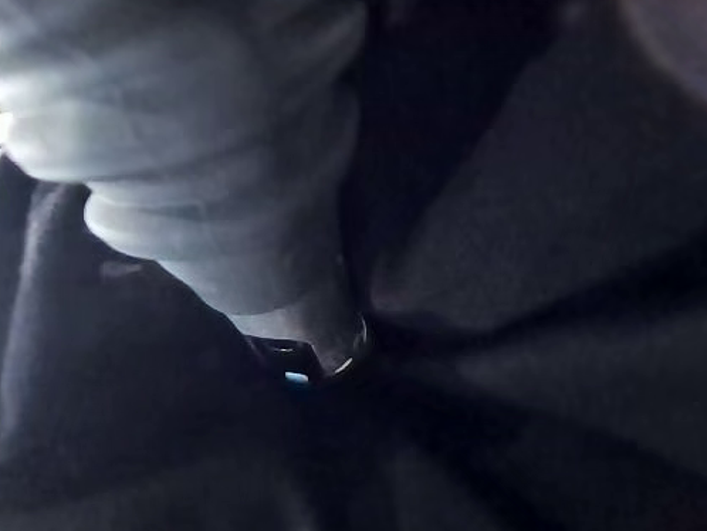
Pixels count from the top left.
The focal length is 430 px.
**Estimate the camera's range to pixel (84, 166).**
Pixel (84, 166) lies at roughly 6.4 centimeters from the camera.

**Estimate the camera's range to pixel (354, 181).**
Pixel (354, 181) lies at roughly 8.5 centimeters from the camera.

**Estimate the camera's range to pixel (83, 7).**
Pixel (83, 7) lies at roughly 4.7 centimeters from the camera.

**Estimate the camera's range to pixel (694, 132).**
Pixel (694, 132) lies at roughly 8.9 centimeters from the camera.

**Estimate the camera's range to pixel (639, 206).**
Pixel (639, 206) lies at roughly 8.9 centimeters from the camera.

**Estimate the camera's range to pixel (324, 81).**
Pixel (324, 81) lies at roughly 6.6 centimeters from the camera.

